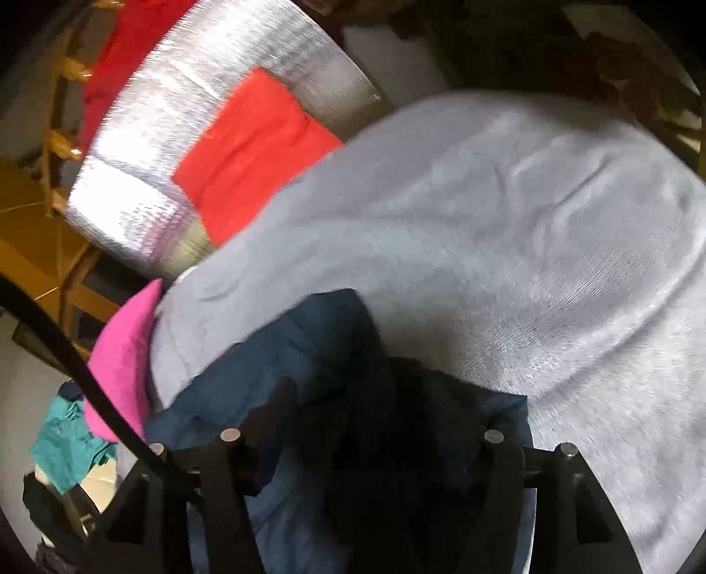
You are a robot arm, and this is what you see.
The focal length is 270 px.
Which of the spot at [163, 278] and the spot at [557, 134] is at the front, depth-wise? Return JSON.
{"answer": "spot at [557, 134]"}
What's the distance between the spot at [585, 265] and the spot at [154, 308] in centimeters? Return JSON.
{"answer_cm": 71.6}
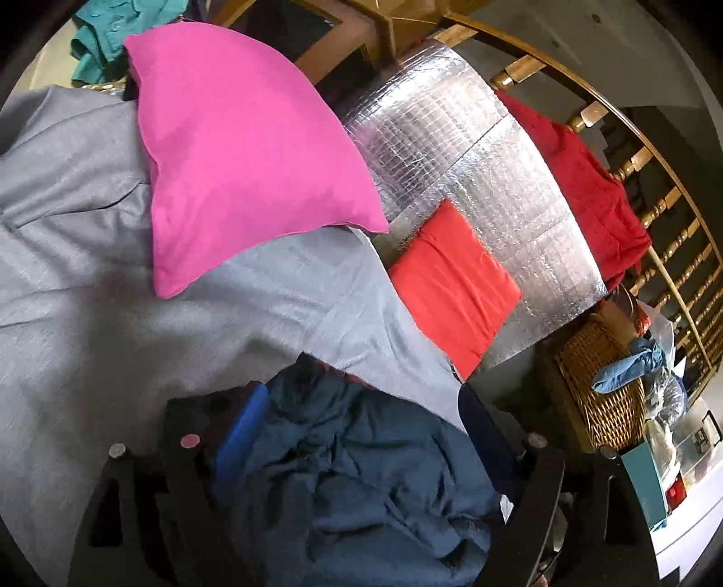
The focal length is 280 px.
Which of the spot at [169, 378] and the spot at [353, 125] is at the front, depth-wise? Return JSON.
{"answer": "spot at [169, 378]"}
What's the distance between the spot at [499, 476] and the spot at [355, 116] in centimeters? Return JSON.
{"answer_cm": 82.6}
